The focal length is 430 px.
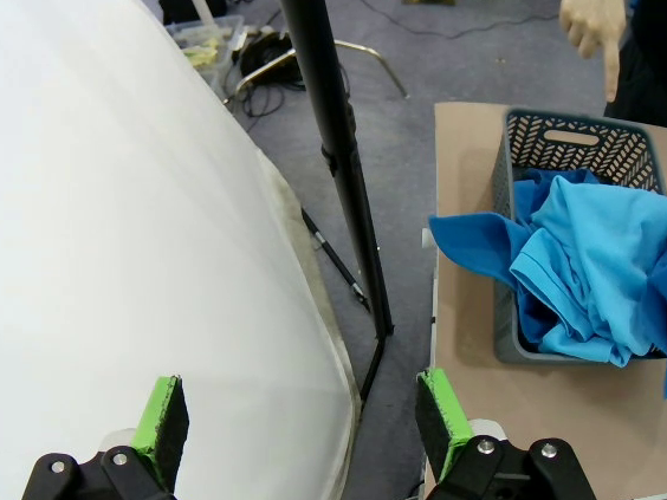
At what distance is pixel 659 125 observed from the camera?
0.733 m

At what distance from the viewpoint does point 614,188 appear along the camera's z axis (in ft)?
1.180

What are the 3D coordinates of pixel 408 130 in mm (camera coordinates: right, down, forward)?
(304, -483, 1677)

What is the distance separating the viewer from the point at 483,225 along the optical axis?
1.342 feet

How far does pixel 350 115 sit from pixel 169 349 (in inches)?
10.43

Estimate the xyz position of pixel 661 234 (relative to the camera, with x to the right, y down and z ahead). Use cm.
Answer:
(30.8, -1.6, 31.8)

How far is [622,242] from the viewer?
1.094 ft

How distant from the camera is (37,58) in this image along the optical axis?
28.7 centimetres

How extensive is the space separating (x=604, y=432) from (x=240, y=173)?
3.457ft

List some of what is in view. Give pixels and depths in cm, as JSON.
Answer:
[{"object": "basket", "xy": [574, 140], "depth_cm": 50.6}, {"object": "black stand pole", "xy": [325, 116], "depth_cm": 30.3}]

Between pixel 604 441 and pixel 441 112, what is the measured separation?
53.5 cm

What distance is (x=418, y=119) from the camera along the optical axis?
5.537ft

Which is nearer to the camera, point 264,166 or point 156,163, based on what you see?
point 156,163

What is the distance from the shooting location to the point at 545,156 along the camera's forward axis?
54.7 centimetres

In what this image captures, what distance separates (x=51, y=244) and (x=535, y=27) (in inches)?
89.83

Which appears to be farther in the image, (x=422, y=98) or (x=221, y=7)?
(x=221, y=7)

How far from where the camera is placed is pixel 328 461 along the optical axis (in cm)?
97.3

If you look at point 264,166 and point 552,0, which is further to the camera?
point 552,0
